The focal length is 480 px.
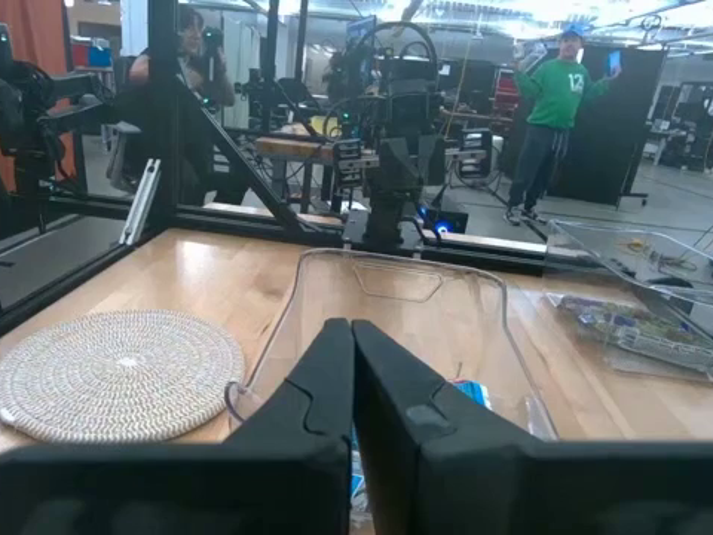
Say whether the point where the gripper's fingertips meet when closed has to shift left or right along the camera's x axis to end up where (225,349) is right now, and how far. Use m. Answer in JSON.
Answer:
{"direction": "left", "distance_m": 0.123}

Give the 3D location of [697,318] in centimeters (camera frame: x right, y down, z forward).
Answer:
(34.6, 5.3, 52.2)

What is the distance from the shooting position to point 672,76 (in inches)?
180.21

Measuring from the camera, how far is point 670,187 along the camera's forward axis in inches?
193.99

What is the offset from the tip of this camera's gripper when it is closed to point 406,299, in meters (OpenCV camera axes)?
(0.046, 0.011, 0.350)

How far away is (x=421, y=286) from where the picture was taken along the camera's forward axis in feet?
1.49

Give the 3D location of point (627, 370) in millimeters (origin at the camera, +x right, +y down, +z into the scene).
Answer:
(277, 106, 520)

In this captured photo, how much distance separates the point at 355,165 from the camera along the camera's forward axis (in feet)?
1.96

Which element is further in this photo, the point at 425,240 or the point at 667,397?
the point at 425,240

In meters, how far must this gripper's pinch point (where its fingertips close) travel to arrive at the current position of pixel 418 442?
0.05

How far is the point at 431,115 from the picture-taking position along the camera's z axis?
1.919 feet

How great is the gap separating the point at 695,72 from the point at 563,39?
1.44 metres

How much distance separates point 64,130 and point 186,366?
0.57 m

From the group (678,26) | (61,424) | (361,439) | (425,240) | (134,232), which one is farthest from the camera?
(678,26)

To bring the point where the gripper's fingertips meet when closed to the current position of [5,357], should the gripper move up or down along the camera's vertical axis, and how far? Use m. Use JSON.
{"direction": "down", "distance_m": 0.059}

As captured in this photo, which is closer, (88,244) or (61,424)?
(61,424)

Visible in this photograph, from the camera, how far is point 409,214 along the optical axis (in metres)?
0.77

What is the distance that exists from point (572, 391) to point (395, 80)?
400mm

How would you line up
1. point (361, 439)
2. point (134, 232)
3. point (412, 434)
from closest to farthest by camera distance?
point (412, 434) < point (361, 439) < point (134, 232)

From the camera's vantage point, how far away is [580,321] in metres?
0.61

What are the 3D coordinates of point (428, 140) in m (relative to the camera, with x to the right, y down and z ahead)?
(0.083, -0.150, 0.580)

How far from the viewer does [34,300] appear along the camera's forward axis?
0.48 metres

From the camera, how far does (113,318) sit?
18.19 inches

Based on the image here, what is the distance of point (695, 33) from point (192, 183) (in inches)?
204.89

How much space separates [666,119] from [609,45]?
0.91 metres

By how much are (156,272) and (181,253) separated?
0.257 feet

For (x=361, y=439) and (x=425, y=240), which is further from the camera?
(x=425, y=240)
